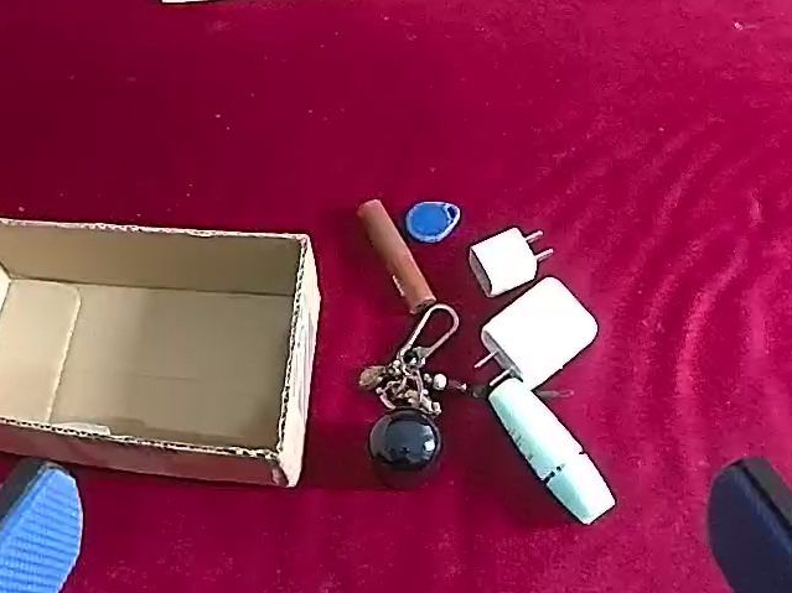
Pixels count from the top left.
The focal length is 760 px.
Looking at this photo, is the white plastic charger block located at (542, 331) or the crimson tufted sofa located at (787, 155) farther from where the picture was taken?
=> crimson tufted sofa
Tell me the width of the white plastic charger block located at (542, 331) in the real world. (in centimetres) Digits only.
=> 5.6
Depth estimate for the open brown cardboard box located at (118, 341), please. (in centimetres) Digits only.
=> 42.3
